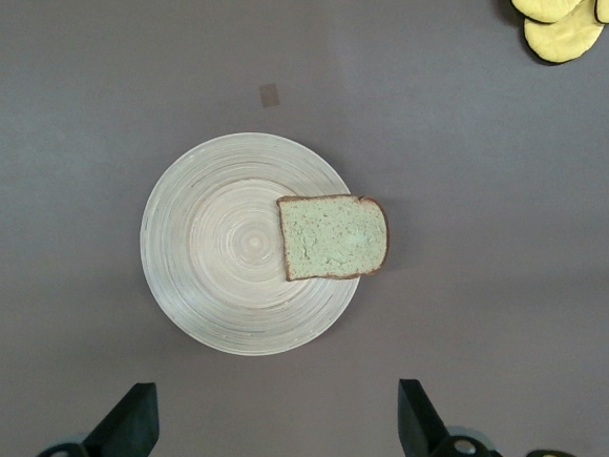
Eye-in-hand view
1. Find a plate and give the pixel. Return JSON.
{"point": [213, 251]}
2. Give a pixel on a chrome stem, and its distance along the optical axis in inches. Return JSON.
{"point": null, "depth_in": null}
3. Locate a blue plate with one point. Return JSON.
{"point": null}
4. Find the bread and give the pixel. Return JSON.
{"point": [333, 237]}
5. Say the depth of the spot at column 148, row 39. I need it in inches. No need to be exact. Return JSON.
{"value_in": 22}
